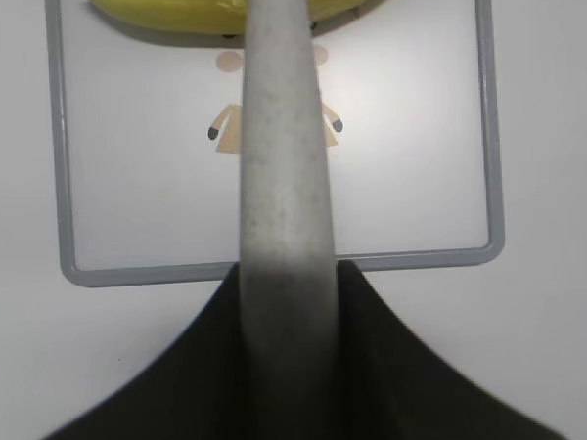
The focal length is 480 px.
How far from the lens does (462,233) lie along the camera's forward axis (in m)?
0.242

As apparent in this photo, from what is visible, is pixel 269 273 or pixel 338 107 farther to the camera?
pixel 338 107

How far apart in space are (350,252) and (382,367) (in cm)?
17.2

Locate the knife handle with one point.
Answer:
(284, 165)

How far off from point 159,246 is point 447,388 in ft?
0.673

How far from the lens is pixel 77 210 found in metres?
0.255

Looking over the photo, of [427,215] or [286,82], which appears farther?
[427,215]

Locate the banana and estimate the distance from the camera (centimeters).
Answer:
(162, 9), 22.0 centimeters

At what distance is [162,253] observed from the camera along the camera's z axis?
0.253 m

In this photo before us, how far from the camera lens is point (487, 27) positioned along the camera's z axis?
0.236 meters

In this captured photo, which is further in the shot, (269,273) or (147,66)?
(147,66)

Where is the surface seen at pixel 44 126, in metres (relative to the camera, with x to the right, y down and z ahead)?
(-0.132, -0.050, 0.257)

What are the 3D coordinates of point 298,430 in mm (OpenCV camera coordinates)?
(1, 39, 91)

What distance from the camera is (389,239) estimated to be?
0.803 ft

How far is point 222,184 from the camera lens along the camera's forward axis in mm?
248

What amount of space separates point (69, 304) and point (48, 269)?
0.022 metres

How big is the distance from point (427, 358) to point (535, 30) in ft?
0.723

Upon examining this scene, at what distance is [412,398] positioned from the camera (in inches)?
2.61

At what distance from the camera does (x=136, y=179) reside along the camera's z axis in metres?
0.252
